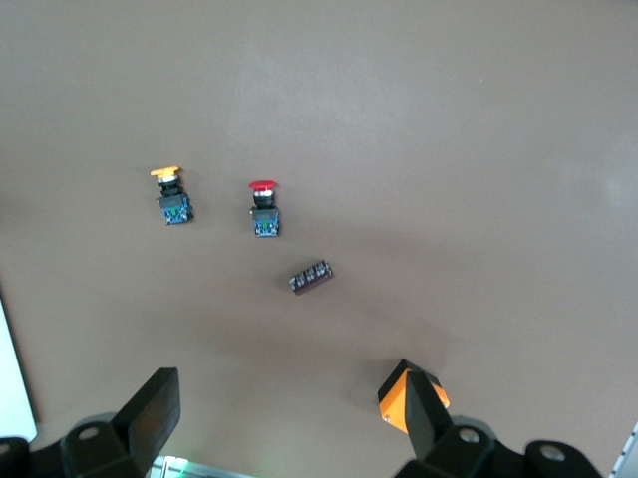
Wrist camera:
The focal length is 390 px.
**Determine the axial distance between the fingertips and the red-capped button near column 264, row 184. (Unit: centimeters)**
39.3 cm.

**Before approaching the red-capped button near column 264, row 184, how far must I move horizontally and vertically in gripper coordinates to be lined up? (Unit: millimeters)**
Left: 65 mm; up: 94 mm.

